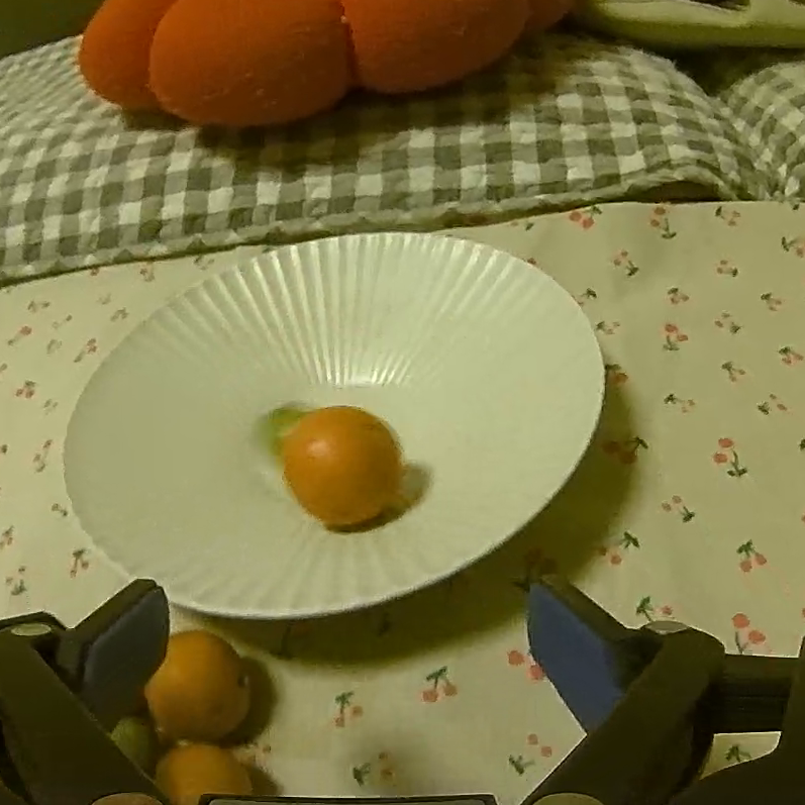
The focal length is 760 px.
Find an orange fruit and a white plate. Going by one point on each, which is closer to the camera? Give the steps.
Orange fruit: at (339, 453), depth ≈ 25.9 cm
White plate: at (458, 343), depth ≈ 31.9 cm
Depths: 25.9 < 31.9
Closer to the camera: orange fruit
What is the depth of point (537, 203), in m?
0.392
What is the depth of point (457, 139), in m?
0.423
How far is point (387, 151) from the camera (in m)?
0.430
